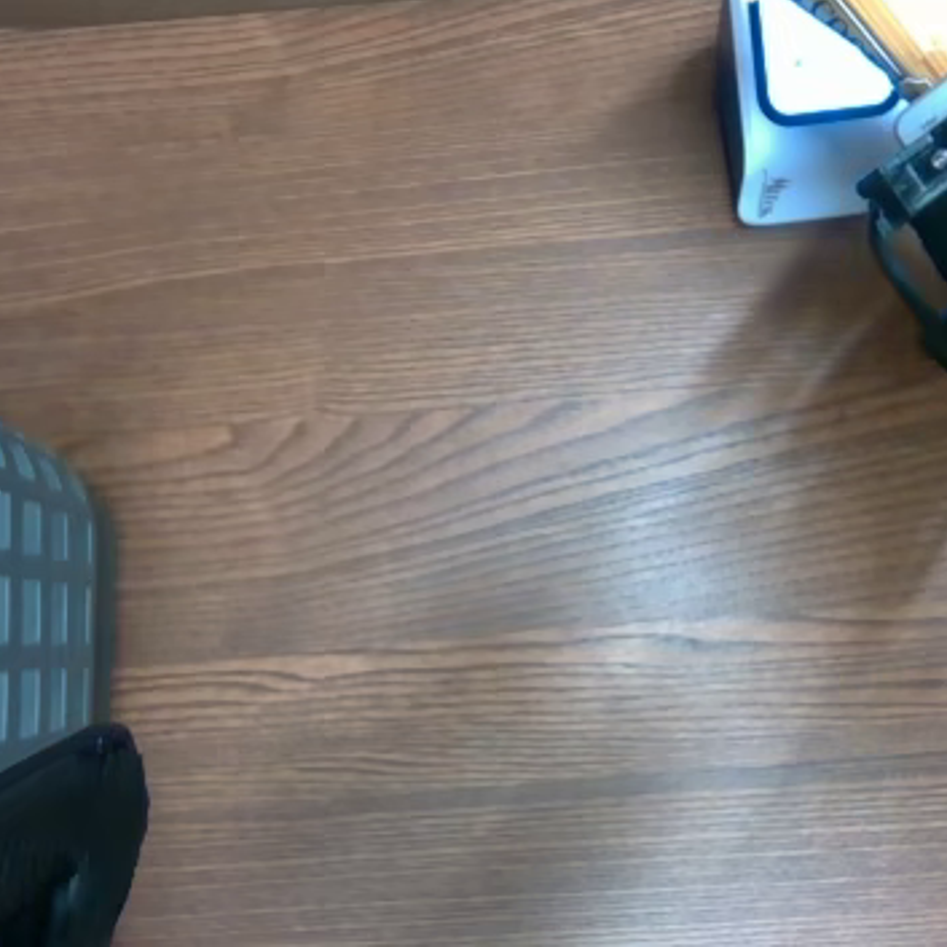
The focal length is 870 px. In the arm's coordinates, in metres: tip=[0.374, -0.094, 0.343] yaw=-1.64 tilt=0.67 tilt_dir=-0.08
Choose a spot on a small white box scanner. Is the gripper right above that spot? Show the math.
Small white box scanner: pixel (798, 89)
Going straight down, the gripper lands at: (578, 685)
Gap right in the image ~ 0.104 m
Gap up in the image ~ 0.288 m
Image right, in the arm's axes = (cos(yaw), sin(yaw)) = (cos(-1.64), sin(-1.64)) = (-0.069, -0.998)
Image up, in the arm's axes = (-sin(yaw), cos(yaw)) = (0.998, -0.069)
Move = gap right * image right + gap up * image up = 0.104 * (-0.069, -0.998) + 0.288 * (0.998, -0.069) = (0.280, -0.124) m
New position = tip + move = (0.374, -0.094) + (0.280, -0.124) = (0.654, -0.218) m
Distance to move = sqrt(0.280**2 + (-0.124)**2) = 0.306 m
Lined up (within 0.02 m)? 0.306 >= 0.02, so no
